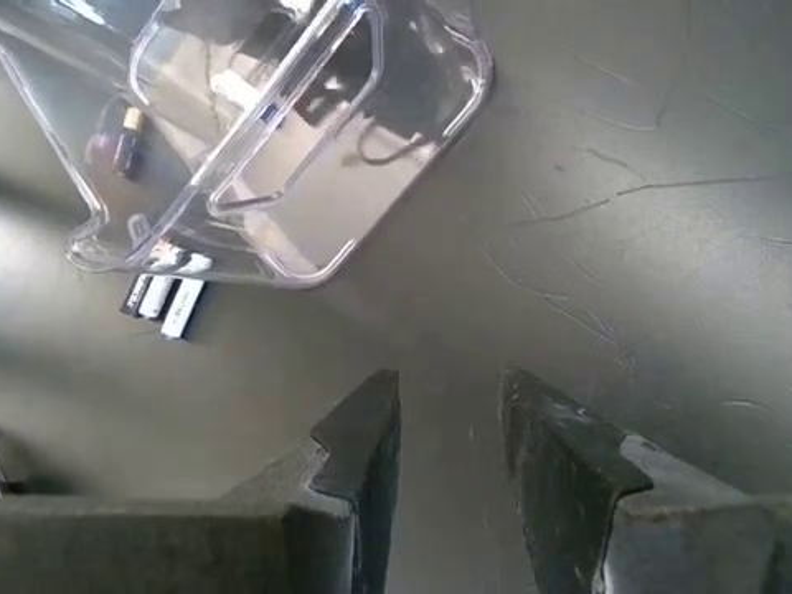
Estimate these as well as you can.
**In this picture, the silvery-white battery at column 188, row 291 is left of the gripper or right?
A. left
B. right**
A

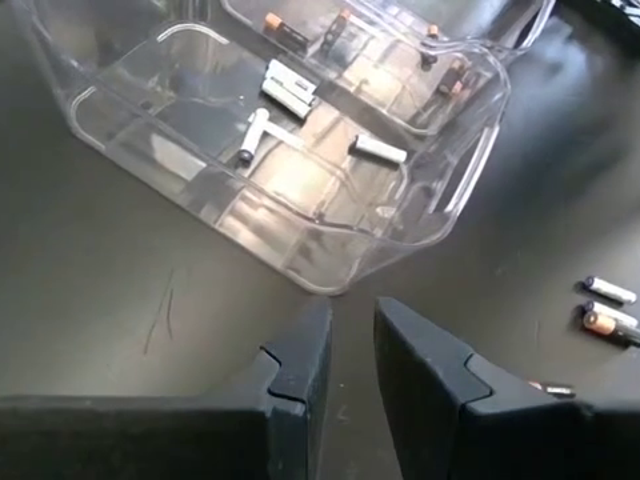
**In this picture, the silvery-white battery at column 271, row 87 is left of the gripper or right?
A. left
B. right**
A

